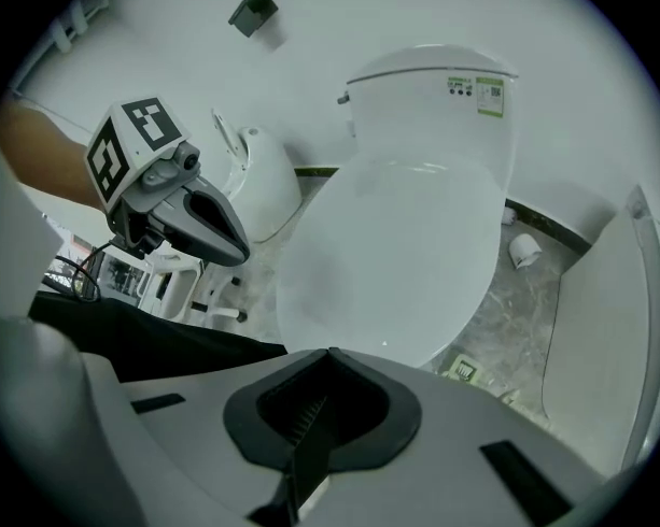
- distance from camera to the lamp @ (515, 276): not in view
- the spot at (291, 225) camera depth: 109.5 cm
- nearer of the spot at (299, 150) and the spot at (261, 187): the spot at (261, 187)
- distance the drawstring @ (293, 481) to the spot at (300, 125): not in frame
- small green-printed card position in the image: (464, 368)
